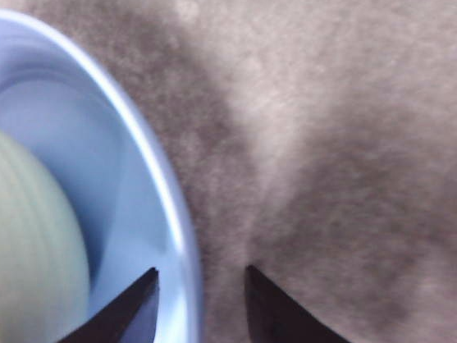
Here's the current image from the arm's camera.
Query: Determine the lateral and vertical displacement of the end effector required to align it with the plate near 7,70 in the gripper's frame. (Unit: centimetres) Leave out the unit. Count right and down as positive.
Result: (-8.4, -6.2)
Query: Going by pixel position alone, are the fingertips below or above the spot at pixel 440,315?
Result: above
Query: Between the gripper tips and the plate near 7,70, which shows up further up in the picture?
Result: the plate near 7,70
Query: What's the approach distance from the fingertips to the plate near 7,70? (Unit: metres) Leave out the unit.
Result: 0.064
